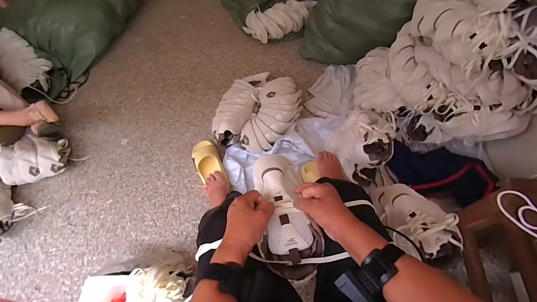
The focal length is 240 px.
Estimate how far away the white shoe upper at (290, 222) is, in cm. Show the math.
Opposite edges: (282, 156), (292, 282)
Real size ≈ 23.3 cm
Apparent size = √((292 − 282)² + (282 − 156)²) = 126 px
Distance = focal length × real size / apparent size = 240 × 23.3 / 126 = 44.4 cm
